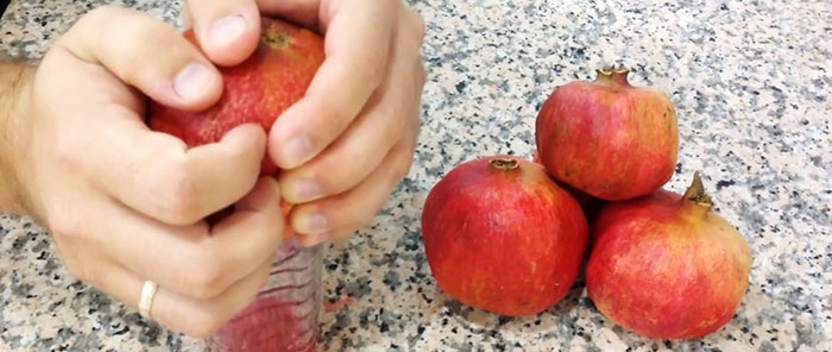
Question: Measure the width of the red pomegranate at pixel x=667, y=264 from the image. Roughly is fine.
Answer: 9 cm

Question: Find the true width of the pomegranate at pixel x=250, y=93. Roughly is fine.
Answer: 7 cm

Question: Farther one, the pomegranate at pixel x=250, y=93 or the red pomegranate at pixel x=667, y=264?
Answer: the red pomegranate

